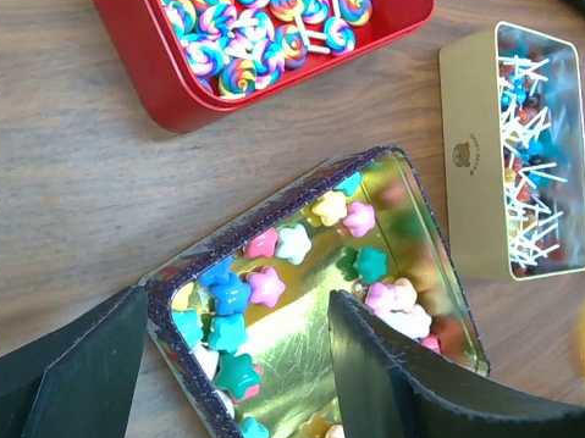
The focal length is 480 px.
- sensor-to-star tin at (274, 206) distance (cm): 25.6
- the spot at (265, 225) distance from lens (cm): 23.4
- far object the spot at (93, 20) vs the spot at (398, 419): spot at (93, 20)
